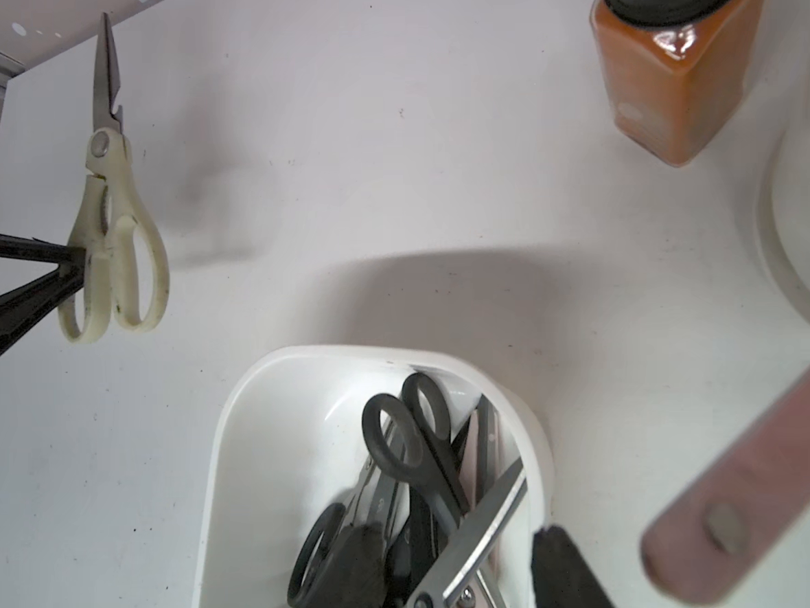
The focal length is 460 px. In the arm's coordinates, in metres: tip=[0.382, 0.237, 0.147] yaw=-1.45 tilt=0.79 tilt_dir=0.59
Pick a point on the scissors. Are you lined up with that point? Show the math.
Scissors: at (112, 213)
Spot straight below the gripper: (568, 469)
Error right in the picture ≈ -0.231 m
Error up in the picture ≈ 0.122 m
Picture right, in the arm's axes = (cos(yaw), sin(yaw)) = (cos(-1.45), sin(-1.45)) = (0.121, -0.993)
Picture up, in the arm's axes = (-sin(yaw), cos(yaw)) = (0.993, 0.121)
Move = error right × picture right + error up × picture up = -0.231 × (0.121, -0.993) + 0.122 × (0.993, 0.121) = (0.093, 0.244) m
Target = tip + move = (0.382, 0.237) + (0.093, 0.244) = (0.475, 0.481) m
Distance to move = √(0.093² + 0.244²) = 0.261 m
Lined up (within 0.02 m)? 0.261 ≥ 0.02, so no
